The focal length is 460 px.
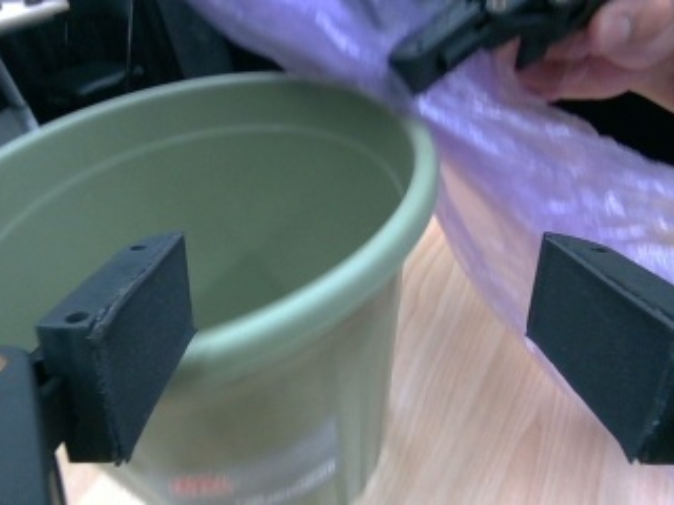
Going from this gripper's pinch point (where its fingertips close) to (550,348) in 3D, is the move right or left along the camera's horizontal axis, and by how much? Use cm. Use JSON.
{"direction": "right", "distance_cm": 3.8}

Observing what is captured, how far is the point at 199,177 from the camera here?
0.966 feet

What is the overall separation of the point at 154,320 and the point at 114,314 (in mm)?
14

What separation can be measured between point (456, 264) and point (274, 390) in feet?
1.003

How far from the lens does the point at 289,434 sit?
16.2cm

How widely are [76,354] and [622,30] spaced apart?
221 millimetres

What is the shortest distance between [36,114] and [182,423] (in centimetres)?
215.4

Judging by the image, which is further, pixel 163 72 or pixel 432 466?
pixel 163 72

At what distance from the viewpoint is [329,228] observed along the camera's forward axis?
0.945 feet

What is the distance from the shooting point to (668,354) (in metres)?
0.067

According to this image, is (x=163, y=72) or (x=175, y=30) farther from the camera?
(x=163, y=72)

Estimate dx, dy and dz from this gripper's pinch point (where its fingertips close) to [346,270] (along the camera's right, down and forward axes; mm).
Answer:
(-4, -2, 18)

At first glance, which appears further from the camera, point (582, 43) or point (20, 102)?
point (20, 102)

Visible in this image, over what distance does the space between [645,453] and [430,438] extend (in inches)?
9.37

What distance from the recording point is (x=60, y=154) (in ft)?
0.808

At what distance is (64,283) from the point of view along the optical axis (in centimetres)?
24.7

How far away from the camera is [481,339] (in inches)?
13.83

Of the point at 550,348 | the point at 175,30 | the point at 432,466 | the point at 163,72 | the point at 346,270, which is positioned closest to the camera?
the point at 550,348

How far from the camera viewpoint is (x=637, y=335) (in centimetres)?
7.3

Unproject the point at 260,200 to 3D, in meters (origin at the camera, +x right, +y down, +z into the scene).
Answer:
(-0.051, -0.034, 0.302)

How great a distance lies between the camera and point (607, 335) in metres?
0.079

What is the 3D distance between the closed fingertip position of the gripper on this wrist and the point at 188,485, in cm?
11.1

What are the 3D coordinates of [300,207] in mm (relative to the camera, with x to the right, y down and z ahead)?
(-24, -29, 296)

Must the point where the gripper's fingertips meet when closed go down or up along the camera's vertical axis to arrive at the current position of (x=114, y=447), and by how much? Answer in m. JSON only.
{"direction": "down", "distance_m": 0.023}

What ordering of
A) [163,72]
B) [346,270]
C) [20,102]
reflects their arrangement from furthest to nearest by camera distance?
[163,72], [20,102], [346,270]

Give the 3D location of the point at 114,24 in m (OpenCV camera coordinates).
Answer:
(-0.992, -1.021, 2.000)

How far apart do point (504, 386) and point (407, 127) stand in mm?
204
